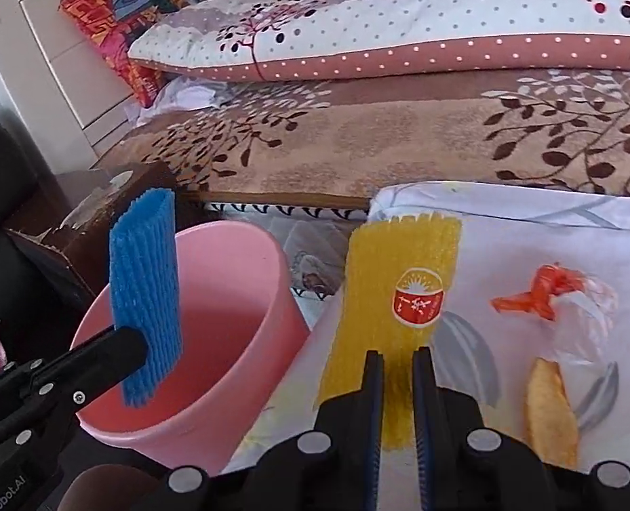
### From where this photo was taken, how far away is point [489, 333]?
23.9 cm

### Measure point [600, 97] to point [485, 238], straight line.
24.8 cm

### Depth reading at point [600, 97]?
35.2 cm

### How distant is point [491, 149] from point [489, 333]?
20.8 cm

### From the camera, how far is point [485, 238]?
29.2 cm

